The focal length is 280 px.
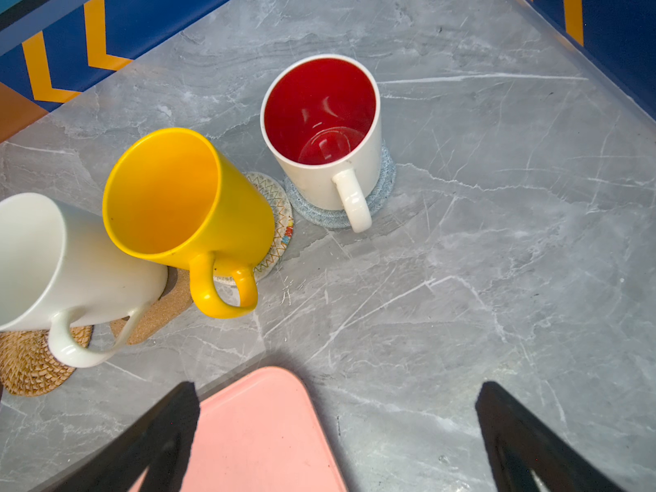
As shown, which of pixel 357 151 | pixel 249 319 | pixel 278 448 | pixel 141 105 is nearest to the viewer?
pixel 357 151

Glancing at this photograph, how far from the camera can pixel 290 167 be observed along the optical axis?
18.7cm

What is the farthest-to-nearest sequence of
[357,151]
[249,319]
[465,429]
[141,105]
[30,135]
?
[30,135], [141,105], [249,319], [465,429], [357,151]

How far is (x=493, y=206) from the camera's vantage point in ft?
0.764

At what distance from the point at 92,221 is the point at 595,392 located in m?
0.375

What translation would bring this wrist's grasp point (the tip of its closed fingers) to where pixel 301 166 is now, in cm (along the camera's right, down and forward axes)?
(-2.1, -9.6, 8.3)

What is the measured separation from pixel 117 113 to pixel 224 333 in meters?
0.294

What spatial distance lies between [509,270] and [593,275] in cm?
6.1

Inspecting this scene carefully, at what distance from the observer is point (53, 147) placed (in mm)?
356

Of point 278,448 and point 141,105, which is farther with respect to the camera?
point 141,105

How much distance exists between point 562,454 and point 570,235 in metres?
0.218

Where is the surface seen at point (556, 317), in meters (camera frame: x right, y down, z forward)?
(0.177, 0.051, 0.206)

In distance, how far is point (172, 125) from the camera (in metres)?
0.326

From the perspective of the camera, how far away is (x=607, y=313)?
0.200m

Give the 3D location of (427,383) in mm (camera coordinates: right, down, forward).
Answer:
(78, 101, 215)

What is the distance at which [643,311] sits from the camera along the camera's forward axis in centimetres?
19.5

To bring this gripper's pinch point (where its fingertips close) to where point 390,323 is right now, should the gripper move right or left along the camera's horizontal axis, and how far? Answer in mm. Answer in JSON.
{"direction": "right", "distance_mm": 49}

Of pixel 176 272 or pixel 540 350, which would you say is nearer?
pixel 540 350

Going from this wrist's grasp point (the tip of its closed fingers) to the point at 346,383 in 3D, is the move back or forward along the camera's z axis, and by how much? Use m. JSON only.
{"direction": "forward", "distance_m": 0.132}

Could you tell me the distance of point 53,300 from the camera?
0.576 ft

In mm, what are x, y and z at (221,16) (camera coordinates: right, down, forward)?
(-134, -274, 352)

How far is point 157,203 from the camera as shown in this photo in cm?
21.3

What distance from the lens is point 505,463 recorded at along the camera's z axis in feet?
0.262

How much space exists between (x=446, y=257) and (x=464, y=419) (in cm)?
11.5

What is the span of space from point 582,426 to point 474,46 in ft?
1.057

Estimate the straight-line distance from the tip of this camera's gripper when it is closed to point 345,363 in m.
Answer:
0.142

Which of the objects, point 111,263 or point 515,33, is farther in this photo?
point 515,33
